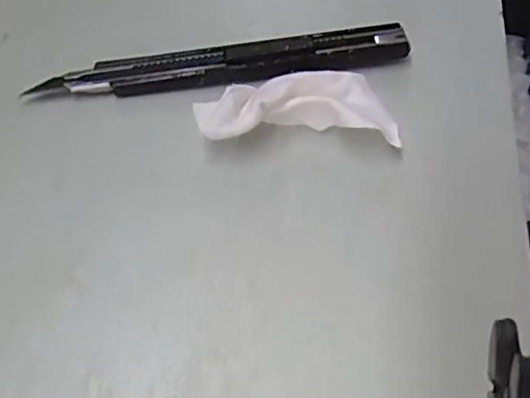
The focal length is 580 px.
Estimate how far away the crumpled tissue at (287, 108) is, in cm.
21.0
